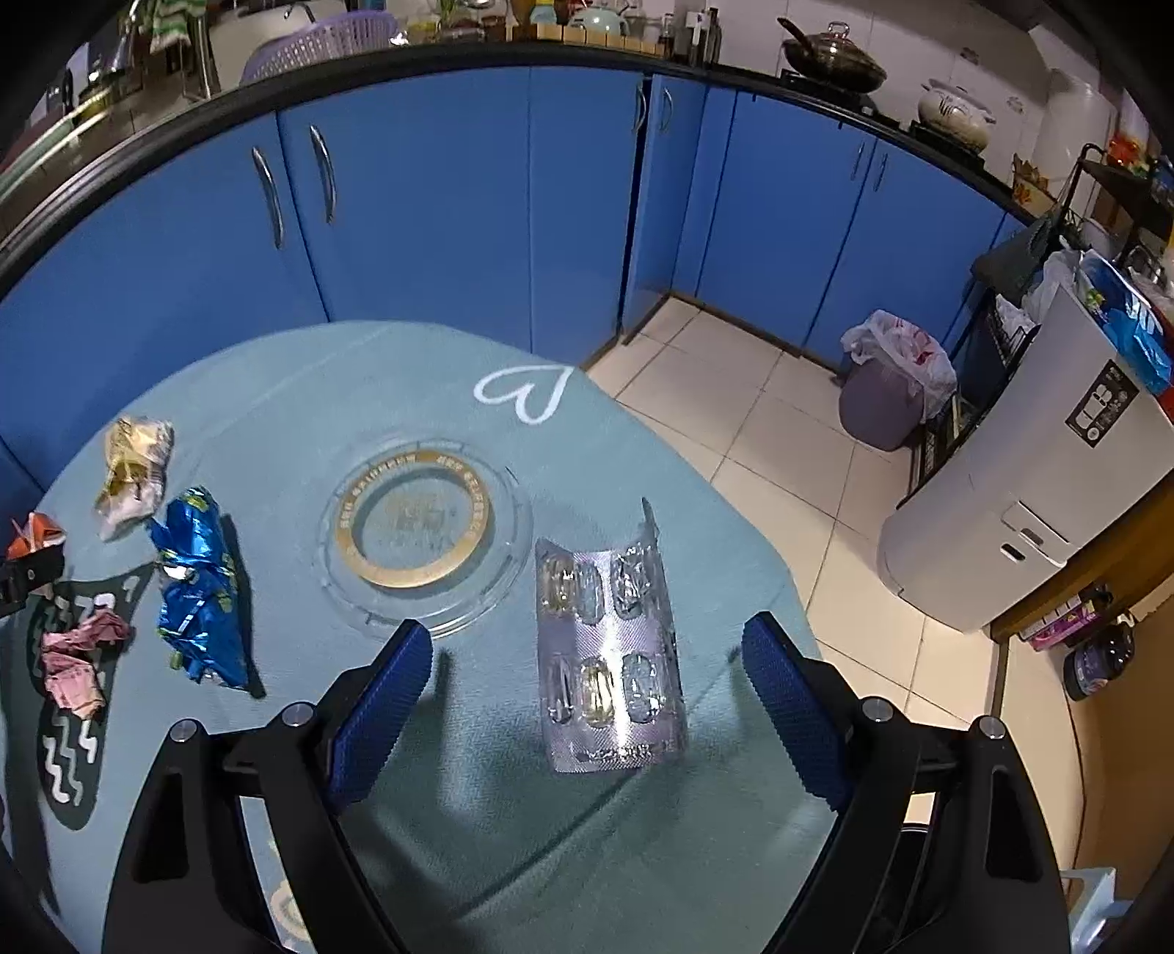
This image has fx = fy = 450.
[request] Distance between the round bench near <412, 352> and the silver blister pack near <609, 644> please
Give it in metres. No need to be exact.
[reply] I get 0.18 metres.
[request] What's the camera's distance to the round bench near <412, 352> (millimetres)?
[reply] 219 millimetres from the camera.
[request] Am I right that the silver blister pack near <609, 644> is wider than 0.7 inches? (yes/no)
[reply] yes
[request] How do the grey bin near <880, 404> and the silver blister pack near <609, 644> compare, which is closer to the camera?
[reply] The nearer one is the silver blister pack.
